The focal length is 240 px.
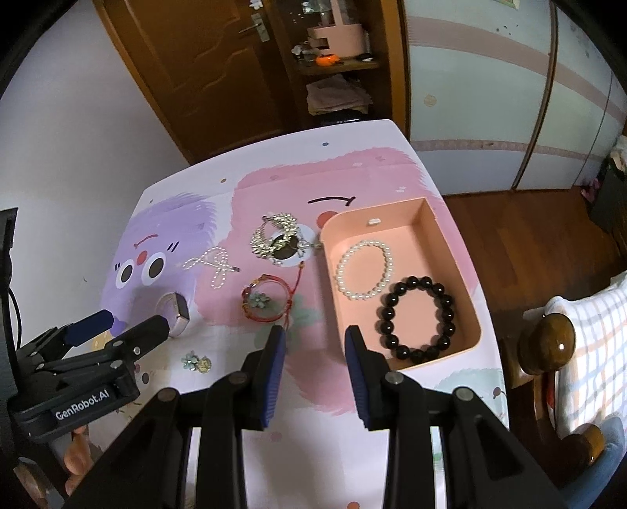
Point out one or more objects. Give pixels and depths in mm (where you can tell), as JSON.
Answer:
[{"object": "white pearl bracelet", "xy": [364, 270]}, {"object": "pink tray", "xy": [415, 235], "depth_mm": 285}, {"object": "wooden chair post", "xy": [548, 344]}, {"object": "black bead bracelet", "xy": [417, 316]}]

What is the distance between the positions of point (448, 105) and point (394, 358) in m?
0.946

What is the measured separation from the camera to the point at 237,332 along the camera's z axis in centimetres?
27.3

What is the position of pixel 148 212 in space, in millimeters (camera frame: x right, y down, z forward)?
(-396, -137, 462)

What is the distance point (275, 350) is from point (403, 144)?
43.4cm

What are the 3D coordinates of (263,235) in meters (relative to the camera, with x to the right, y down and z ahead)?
(-0.073, -0.050, 0.339)

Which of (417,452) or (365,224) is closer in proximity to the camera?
(417,452)

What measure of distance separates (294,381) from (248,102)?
1.512 m

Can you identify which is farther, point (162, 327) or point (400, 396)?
point (162, 327)

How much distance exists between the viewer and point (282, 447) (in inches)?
7.75

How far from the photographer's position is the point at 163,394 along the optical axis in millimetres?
64

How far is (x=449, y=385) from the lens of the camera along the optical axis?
0.635ft

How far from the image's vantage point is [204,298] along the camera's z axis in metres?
0.307

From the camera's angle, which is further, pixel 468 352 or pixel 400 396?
pixel 468 352

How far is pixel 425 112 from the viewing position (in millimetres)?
693

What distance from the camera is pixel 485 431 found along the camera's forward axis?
0.047 m

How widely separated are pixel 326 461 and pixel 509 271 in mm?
1139

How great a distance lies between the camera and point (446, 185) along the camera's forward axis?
1039 mm
